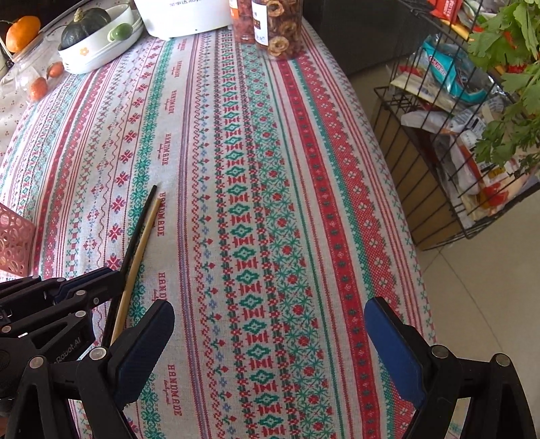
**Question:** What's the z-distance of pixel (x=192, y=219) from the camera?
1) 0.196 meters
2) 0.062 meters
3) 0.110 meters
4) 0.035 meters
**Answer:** 1) 0.196 meters

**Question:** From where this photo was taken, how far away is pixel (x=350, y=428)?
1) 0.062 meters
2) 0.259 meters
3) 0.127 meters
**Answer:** 3) 0.127 meters

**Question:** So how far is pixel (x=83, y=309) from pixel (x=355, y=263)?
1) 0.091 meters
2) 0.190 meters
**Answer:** 2) 0.190 meters

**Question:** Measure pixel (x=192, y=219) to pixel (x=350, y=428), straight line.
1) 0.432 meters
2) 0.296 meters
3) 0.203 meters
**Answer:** 3) 0.203 meters

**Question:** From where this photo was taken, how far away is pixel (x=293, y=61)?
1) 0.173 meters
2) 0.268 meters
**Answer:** 2) 0.268 meters

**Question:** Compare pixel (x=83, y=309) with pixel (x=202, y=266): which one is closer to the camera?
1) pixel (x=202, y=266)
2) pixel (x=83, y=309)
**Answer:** 2) pixel (x=83, y=309)

